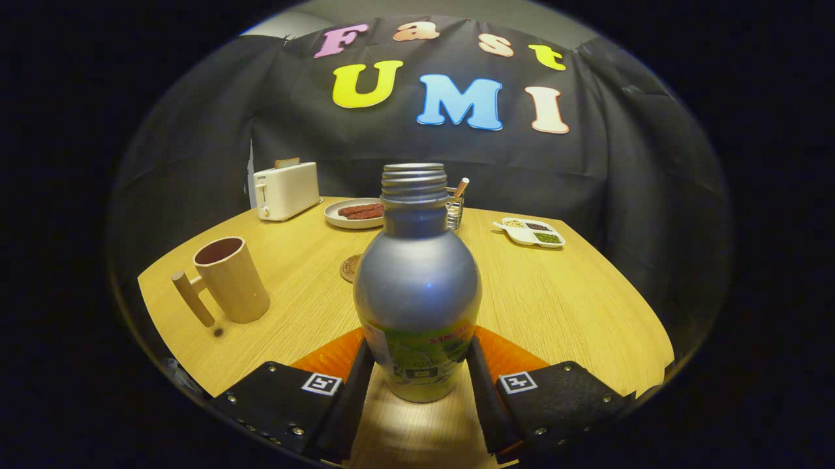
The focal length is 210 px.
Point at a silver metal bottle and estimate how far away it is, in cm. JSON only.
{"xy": [417, 286], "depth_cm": 7.7}
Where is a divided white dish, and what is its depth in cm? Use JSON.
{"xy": [531, 232], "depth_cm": 44.2}
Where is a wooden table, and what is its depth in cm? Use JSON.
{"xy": [554, 307], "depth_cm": 23.6}
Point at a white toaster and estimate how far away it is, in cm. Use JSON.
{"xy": [288, 190], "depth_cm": 48.8}
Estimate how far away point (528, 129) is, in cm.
58.1
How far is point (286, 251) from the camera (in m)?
0.347
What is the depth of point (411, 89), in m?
0.601
